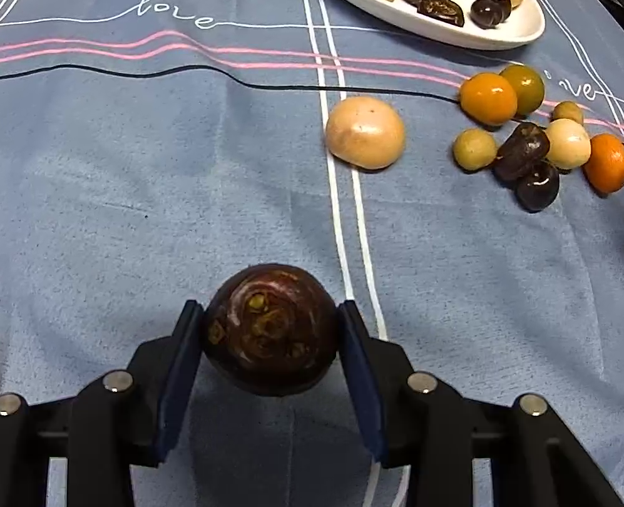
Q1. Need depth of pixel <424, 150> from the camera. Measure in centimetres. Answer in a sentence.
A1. The depth is 23.0 cm.

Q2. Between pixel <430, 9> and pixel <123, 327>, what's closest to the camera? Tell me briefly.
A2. Looks like pixel <123, 327>.

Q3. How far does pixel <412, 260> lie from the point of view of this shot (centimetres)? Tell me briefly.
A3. Close to 19.6 cm.

